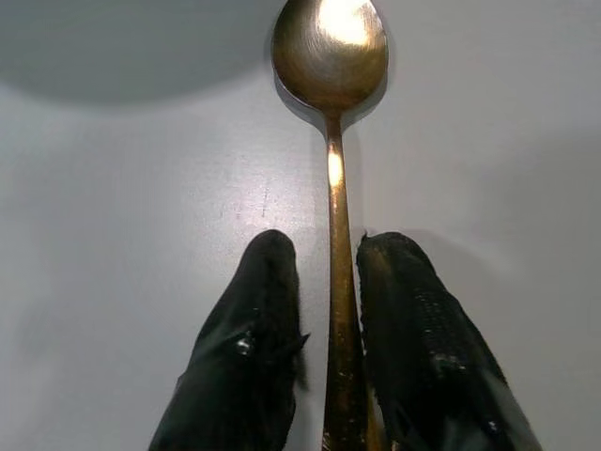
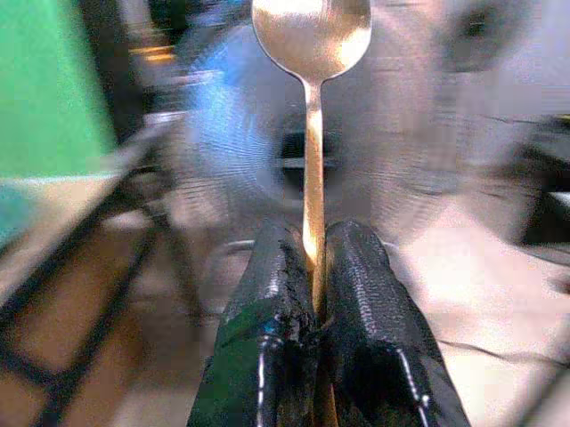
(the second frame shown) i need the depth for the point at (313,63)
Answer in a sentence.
Its depth is about 12.0 cm.
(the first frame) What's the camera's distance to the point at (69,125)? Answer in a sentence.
Its depth is about 12.9 cm.
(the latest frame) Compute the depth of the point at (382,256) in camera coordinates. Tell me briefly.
Close to 7.8 cm.
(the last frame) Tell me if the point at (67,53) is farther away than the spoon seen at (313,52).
Yes.
